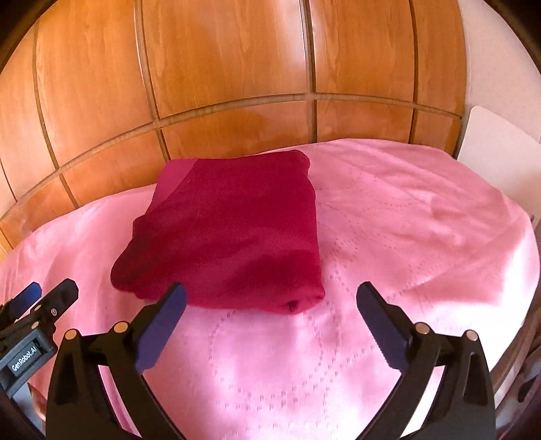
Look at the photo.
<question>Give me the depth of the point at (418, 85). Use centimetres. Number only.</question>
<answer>43.4</answer>
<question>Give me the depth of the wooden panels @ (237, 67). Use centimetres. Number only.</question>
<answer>37.3</answer>
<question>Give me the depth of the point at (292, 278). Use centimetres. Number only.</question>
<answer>17.2</answer>
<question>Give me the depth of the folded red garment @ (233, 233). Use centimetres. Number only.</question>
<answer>19.3</answer>
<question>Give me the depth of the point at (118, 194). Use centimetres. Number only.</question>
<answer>41.8</answer>
